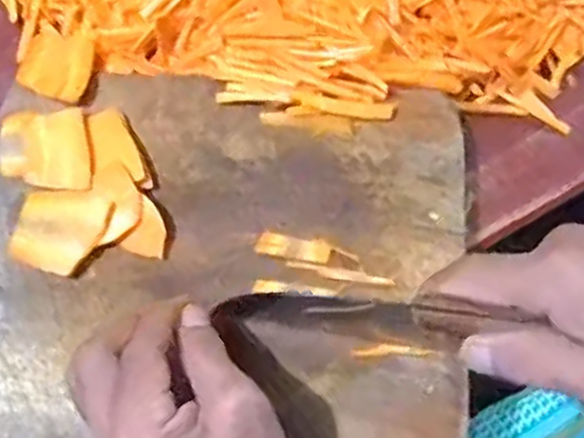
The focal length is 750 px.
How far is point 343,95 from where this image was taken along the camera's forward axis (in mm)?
459

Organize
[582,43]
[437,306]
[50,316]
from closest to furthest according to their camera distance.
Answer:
[437,306]
[50,316]
[582,43]

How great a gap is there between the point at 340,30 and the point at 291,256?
142 mm

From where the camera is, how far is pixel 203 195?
0.459m

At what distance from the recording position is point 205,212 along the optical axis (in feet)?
1.498

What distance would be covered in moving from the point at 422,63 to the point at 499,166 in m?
0.085

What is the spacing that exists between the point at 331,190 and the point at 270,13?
0.382 feet

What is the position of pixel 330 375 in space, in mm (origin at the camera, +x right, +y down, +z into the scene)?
(22, 87, 430)

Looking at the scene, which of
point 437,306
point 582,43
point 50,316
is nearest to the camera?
point 437,306

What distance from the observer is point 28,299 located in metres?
0.442

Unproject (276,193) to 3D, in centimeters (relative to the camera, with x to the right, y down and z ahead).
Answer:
(-0.9, -1.6, 45.8)

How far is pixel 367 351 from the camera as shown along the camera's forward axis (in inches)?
16.91

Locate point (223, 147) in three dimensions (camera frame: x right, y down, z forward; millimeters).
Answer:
(-43, -45, 463)

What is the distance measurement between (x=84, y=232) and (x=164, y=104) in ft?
0.309

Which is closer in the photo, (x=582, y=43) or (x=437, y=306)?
(x=437, y=306)

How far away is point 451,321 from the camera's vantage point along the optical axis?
13.92 inches

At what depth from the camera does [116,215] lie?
1.453ft

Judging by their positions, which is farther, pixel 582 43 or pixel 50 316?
pixel 582 43

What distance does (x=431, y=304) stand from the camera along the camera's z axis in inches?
13.96

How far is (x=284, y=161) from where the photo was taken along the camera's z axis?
460mm

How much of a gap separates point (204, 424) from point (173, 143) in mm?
182

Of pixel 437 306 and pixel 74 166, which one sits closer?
pixel 437 306

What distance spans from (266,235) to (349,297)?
0.061m
